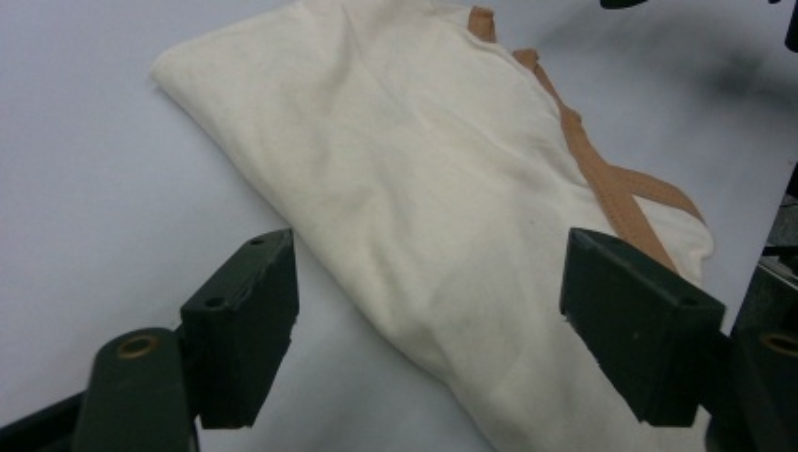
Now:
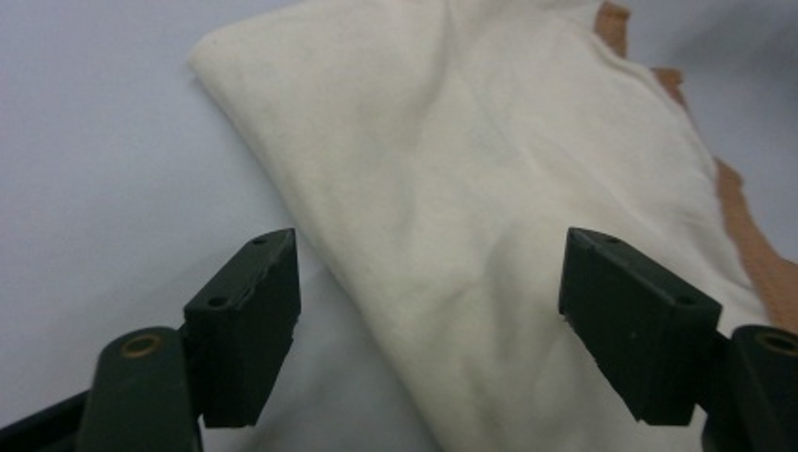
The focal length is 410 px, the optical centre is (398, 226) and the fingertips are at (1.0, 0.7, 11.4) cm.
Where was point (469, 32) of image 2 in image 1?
[368, 34]
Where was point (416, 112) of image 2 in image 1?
[328, 90]
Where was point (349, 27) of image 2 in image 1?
[273, 35]
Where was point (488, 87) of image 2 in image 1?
[386, 72]
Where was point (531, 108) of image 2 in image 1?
[421, 83]
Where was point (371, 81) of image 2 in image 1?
[292, 70]
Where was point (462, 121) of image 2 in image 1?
[366, 95]
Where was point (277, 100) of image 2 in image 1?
[221, 88]
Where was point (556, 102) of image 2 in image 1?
[439, 77]
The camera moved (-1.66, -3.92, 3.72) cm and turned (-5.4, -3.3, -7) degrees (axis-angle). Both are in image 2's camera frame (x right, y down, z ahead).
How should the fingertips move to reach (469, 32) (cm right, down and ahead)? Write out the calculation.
In image 1: (368, 34)
Lens distortion: small
Without the rotation = (368, 34) rotated by (5.4, 3.3, 7) degrees = (418, -16)
Shift in x = 418 - 469 = -51 px
Pixels from centre = 418 - 398 = 20 px
Depth = (focal length * move right - pixels from centre * move ahead) / shift = (410 * (-1.66) - 20 * 3.72) / (-51) = (-680.6 - 74.4) / (-51) = -755 / (-51) = 14.8 cm
Right of the camera = (x - centre x) * depth / focal length = (469 - 398) * 14.8 / 410 = 2.6 cm
Down from the camera = (y - centre y) * depth / focal length = (32 - 226) * 14.8 / 410 = -7.0 cm
Offset = (right, down, depth) - fingertips = (2.6, -7.0, 14.8) - (1.0, 0.7, 11.4) = (1.6, -7.7, 3.4) cm
Would closing now pinch that exact spot? no
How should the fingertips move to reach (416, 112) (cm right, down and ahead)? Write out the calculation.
In image 1: (328, 90)
Lens distortion: small
Without the rotation = (328, 90) rotated by (5.4, 3.3, 7) degrees = (370, 40)
Shift in y = 40 - 112 = -72 px
Pixels from centre = 40 - 226 = -186 px
Depth = (focal length * move down - pixels from centre * move ahead) / shift = (410 * (-3.92) - (-186) * 3.72) / (-72) = (-1607.2 - (-691.92)) / (-72) = -915.28 / (-72) = 12.7 cm
Right of the camera = (x - centre x) * depth / focal length = (416 - 398) * 12.7 / 410 = 0.6 cm
Down from the camera = (y - centre y) * depth / focal length = (112 - 226) * 12.7 / 410 = -3.5 cm
Offset = (right, down, depth) - fingertips = (0.6, -3.5, 12.7) - (1.0, 0.7, 11.4) = (-0.4, -4.2, 1.3) cm
Would closing now pinch that exact spot? no
